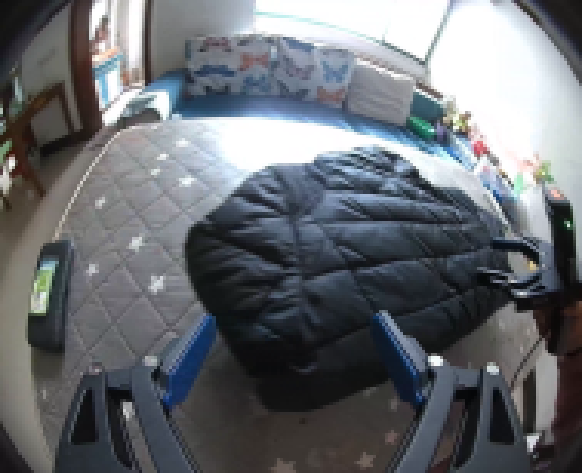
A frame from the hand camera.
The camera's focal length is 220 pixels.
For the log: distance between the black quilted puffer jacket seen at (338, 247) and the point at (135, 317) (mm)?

248

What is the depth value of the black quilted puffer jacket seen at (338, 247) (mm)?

209

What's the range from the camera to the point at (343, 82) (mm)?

1392

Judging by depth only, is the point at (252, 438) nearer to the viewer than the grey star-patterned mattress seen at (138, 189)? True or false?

true

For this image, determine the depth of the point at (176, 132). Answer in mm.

408

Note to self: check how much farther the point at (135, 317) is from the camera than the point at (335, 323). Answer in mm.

43

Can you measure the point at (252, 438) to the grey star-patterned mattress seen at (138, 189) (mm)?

401

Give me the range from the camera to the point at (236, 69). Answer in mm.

1202

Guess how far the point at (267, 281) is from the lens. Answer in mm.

180

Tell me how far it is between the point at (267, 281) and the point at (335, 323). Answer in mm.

65

